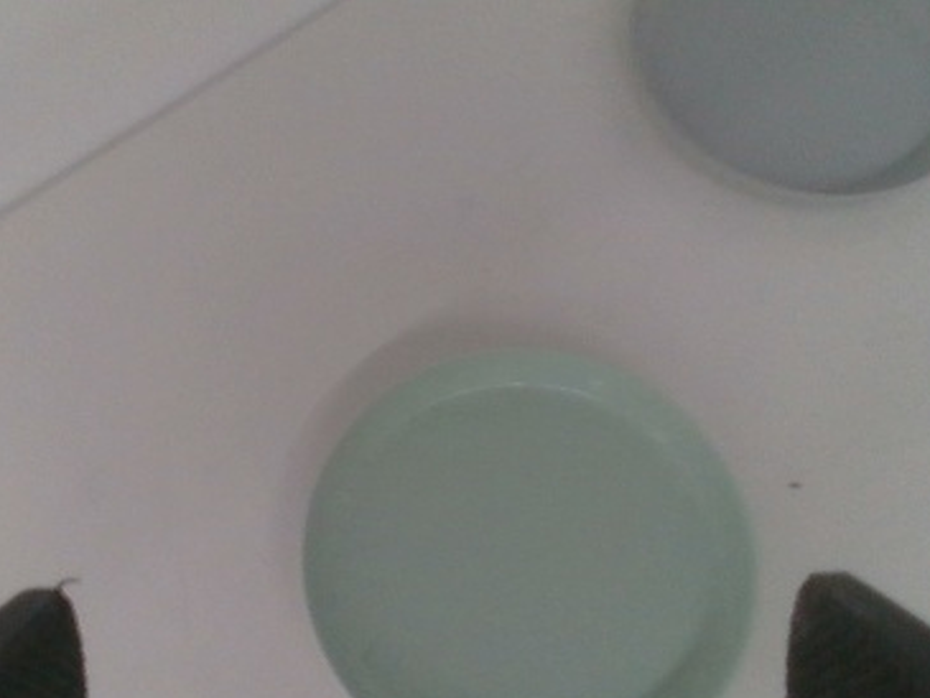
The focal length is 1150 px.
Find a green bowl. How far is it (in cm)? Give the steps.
Position in the image: (526, 561)
Opposite edges: (304, 568), (752, 568)
Apparent span = 752 - 304 = 448 px
True span: about 18.6 cm
Depth = focal length * true span / apparent span = 1150 * 18.6 / 448 = 47.7 cm
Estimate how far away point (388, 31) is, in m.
0.625
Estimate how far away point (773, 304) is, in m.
0.554
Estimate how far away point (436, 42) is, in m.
0.622
